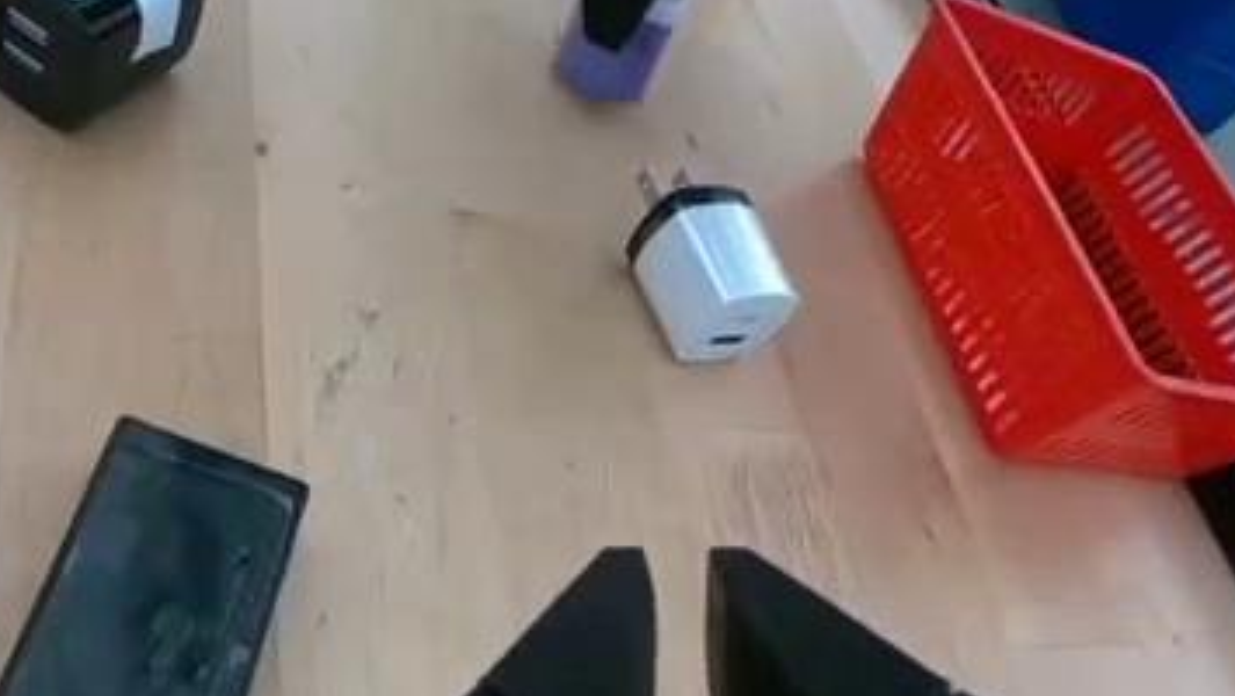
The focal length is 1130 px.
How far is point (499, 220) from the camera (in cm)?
28.5
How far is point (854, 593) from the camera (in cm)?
26.8
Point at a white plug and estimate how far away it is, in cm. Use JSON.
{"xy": [704, 255], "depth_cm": 27.1}
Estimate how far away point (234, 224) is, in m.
0.24
